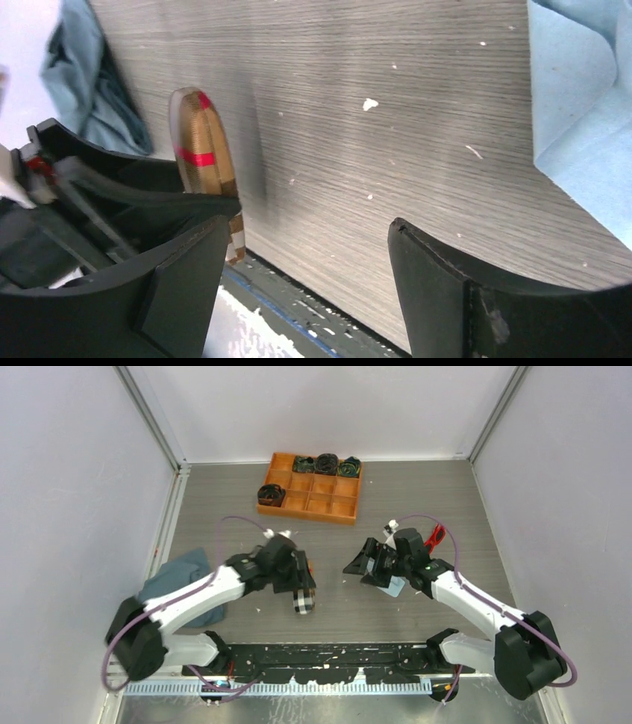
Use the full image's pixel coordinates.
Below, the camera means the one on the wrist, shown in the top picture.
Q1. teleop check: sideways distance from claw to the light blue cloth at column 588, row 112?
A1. 10.6 centimeters right

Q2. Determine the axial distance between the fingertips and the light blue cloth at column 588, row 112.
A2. 1.4 centimeters

